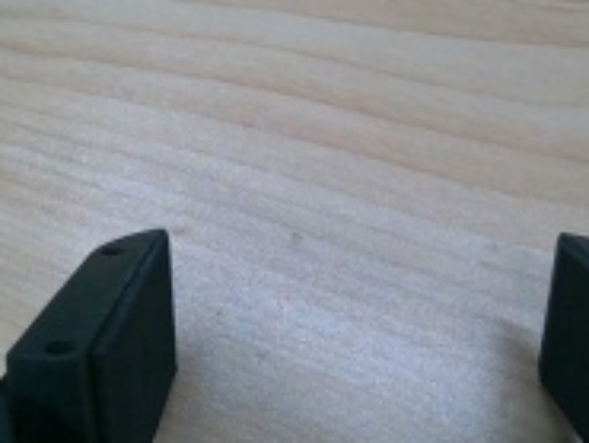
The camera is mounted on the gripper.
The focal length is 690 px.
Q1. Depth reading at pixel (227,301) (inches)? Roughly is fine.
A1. approximately 4 in

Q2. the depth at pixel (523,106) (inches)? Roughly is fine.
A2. approximately 5 in

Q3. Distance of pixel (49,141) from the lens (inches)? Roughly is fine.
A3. approximately 5 in

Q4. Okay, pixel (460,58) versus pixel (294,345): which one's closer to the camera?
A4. pixel (294,345)

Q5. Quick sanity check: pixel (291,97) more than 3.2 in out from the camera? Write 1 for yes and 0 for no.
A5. 1

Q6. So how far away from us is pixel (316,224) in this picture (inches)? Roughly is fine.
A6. approximately 5 in

